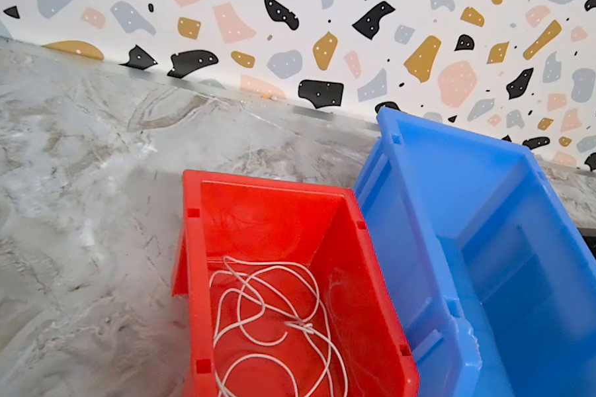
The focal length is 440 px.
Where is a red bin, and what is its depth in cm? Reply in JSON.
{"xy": [249, 219], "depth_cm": 30.9}
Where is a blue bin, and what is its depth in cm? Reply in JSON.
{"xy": [540, 370], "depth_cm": 34.5}
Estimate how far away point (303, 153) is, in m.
0.455
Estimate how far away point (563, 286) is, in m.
0.336
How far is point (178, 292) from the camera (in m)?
0.297
